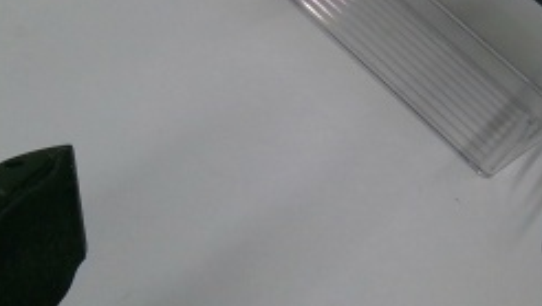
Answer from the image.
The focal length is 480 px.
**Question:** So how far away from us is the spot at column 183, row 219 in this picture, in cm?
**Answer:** 23.9 centimeters or so.

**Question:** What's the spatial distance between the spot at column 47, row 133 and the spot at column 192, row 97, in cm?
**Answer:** Around 8.0 centimeters, point to point.

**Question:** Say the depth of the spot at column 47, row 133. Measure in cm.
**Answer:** Approximately 24.3 centimeters.

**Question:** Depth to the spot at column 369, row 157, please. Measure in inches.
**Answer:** Estimated at 11.6 inches.

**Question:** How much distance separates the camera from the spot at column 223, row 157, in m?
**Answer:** Looks like 0.265 meters.

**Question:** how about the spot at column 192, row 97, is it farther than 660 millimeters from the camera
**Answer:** No

